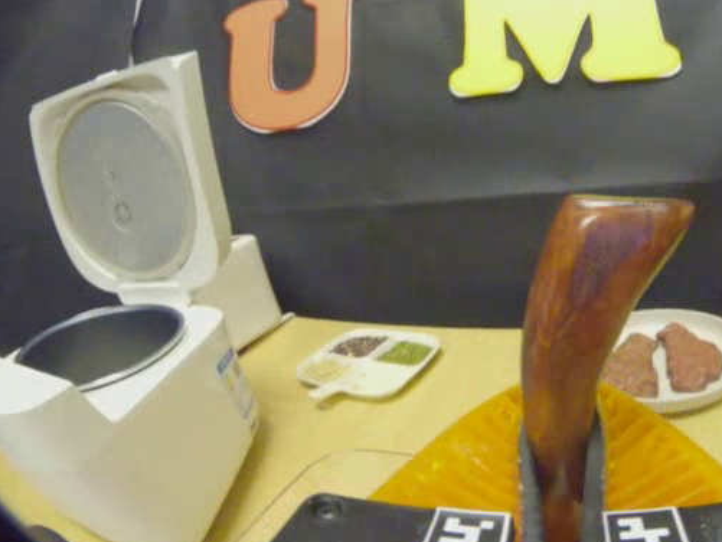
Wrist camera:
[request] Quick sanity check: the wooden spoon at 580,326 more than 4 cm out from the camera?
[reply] yes
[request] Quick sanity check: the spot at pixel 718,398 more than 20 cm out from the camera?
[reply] yes
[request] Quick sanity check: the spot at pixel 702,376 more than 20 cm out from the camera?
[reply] yes
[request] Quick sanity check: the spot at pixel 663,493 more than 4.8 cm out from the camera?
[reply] yes
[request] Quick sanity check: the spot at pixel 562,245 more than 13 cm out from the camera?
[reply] no
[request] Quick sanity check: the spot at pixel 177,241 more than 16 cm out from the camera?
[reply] yes
